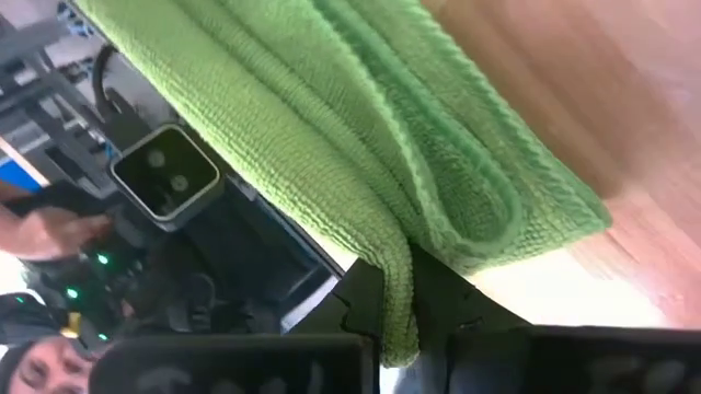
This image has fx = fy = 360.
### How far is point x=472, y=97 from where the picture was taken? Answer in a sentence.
Looking through the camera, point x=472, y=97 is about 3.4 inches away.

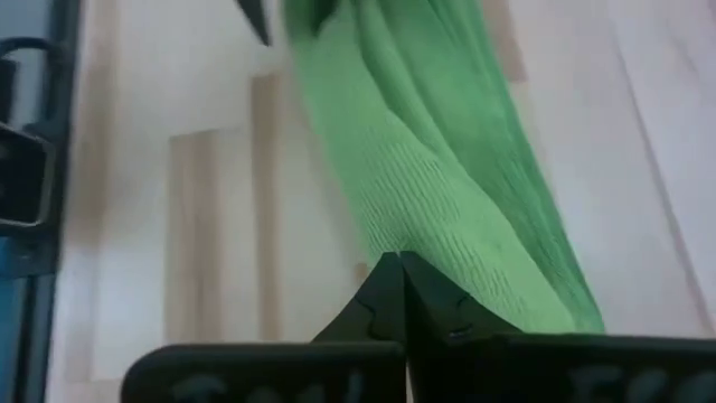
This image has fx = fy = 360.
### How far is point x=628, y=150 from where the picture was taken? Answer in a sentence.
Looking through the camera, point x=628, y=150 is about 6.1 inches away.

